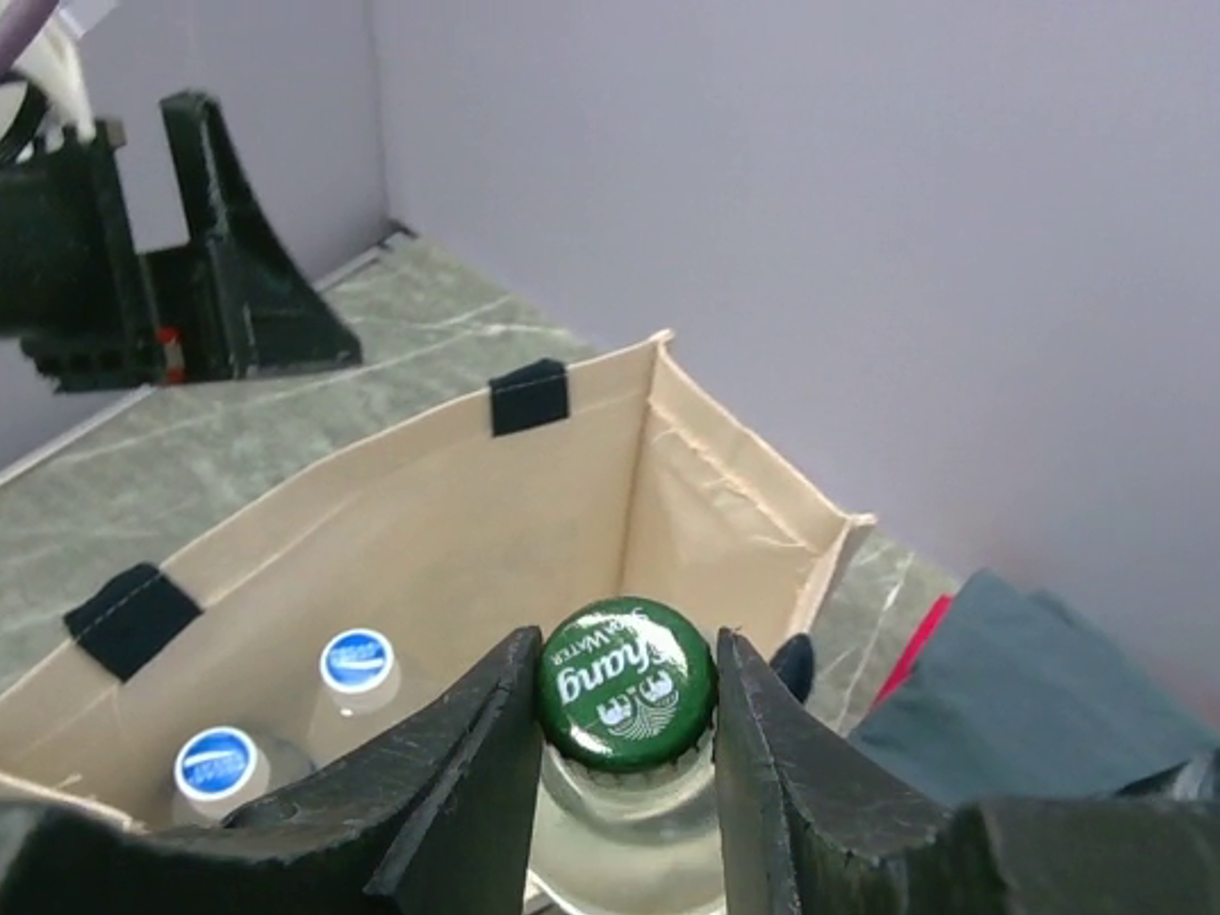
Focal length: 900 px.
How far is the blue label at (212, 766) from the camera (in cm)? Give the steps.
True span ≈ 2.4 cm
Endpoints: (201, 790), (230, 731)
Span in pixels = √((230 − 201)² + (790 − 731)²) = 66 px
Depth = focal length × true span ÷ span in pixels = 900 × 2.4 ÷ 66 = 32.7 cm
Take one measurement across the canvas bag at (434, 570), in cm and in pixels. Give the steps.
True span ≈ 30.5 cm
Endpoints: (0, 697), (791, 466)
Span in pixels = √((791 − 0)² + (697 − 466)²) = 824 px
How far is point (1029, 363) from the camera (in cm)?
55.8
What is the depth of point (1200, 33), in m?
0.412
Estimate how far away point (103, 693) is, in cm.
32.0
